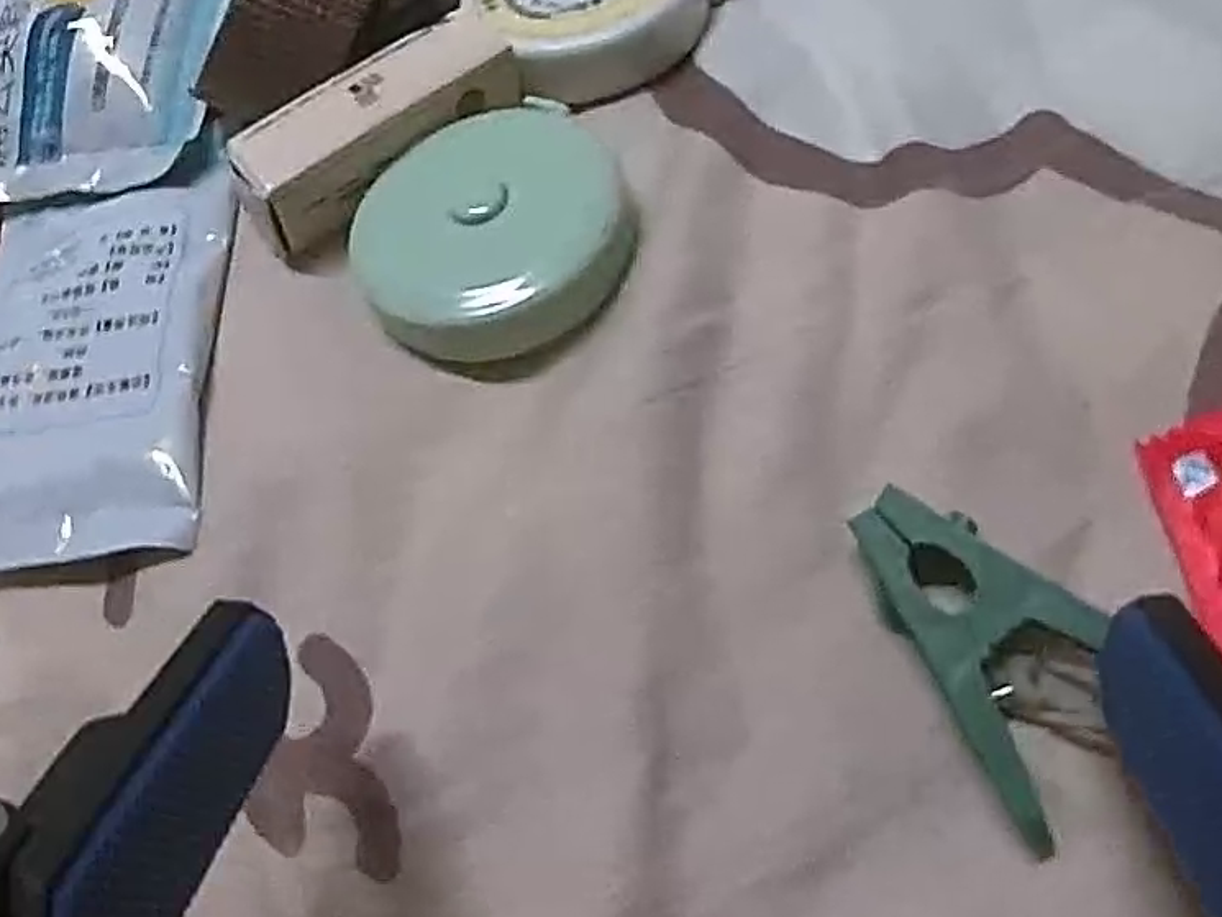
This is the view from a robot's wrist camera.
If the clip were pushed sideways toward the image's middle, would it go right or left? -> Left.
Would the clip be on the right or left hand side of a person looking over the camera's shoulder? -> Right.
